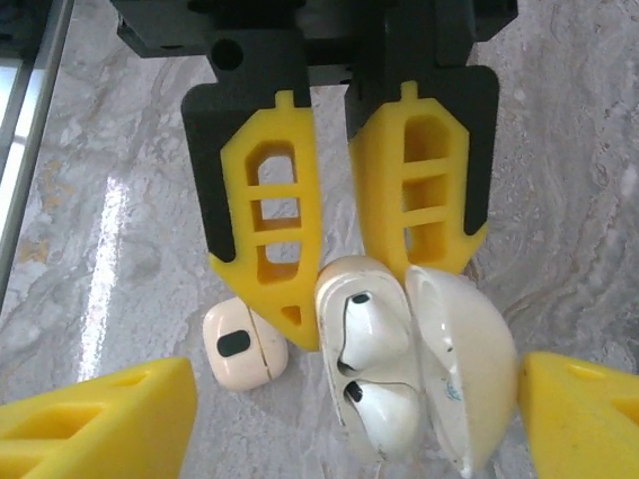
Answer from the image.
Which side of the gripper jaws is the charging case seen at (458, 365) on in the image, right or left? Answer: Right.
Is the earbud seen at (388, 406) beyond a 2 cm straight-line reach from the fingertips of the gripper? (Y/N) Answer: N.
